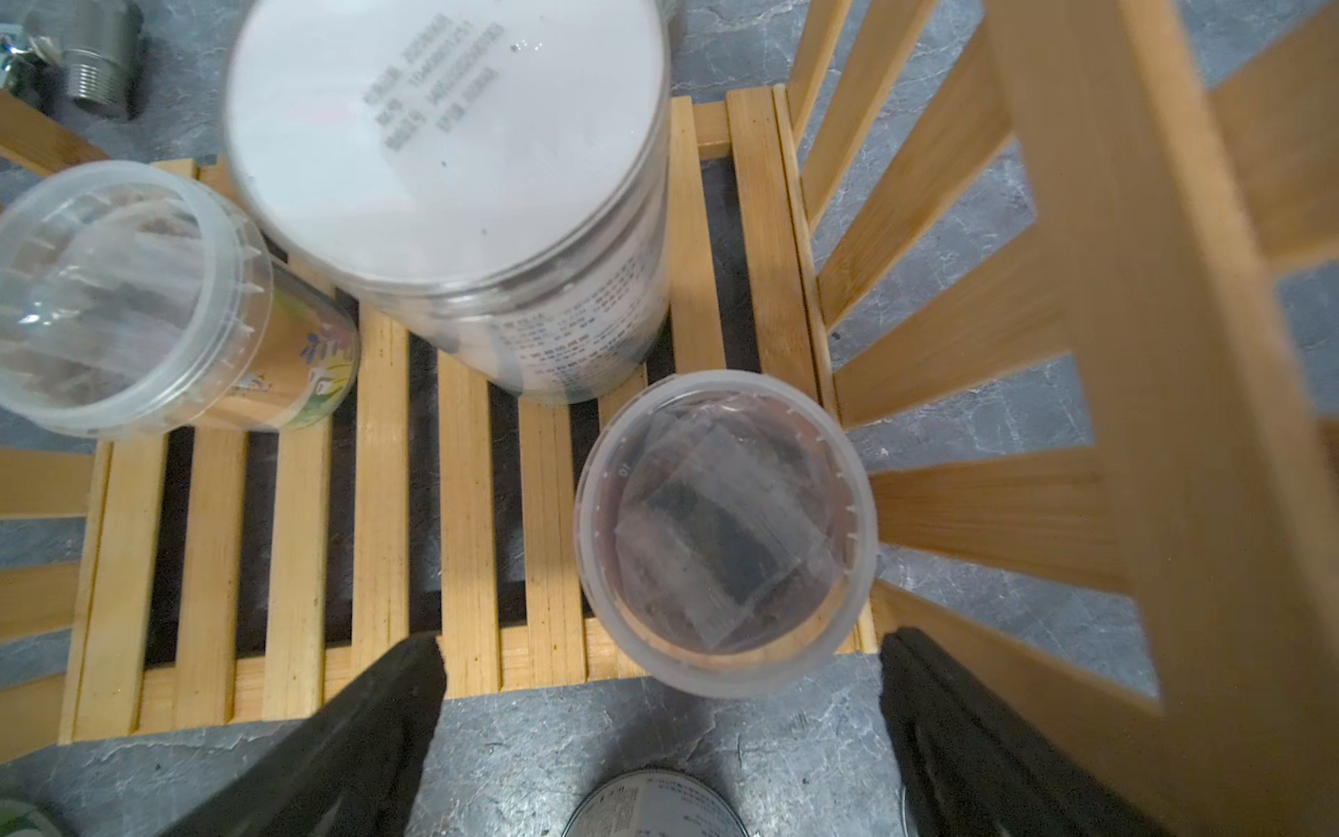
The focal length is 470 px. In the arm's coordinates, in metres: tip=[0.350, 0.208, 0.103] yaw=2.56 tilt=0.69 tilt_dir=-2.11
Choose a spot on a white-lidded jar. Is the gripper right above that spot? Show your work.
White-lidded jar: at (448, 141)
Going straight down, the gripper lands at: (664, 660)
Gap right in the picture ~ -0.041 m
Gap up in the picture ~ 0.094 m
Picture right, in the arm's axes = (cos(yaw), sin(yaw)) = (cos(2.56), sin(2.56)) = (-0.836, 0.549)
Picture up, in the arm's axes = (-sin(yaw), cos(yaw)) = (-0.549, -0.836)
Move = gap right * picture right + gap up * picture up = -0.041 * (-0.836, 0.549) + 0.094 * (-0.549, -0.836) = (-0.017, -0.101) m
Goal = tip + move = (0.350, 0.208) + (-0.017, -0.101) = (0.333, 0.107) m
Length of the move = sqrt((-0.017)**2 + (-0.101)**2) = 0.102 m
Lined up (within 0.02 m)? 0.102 >= 0.02, so no
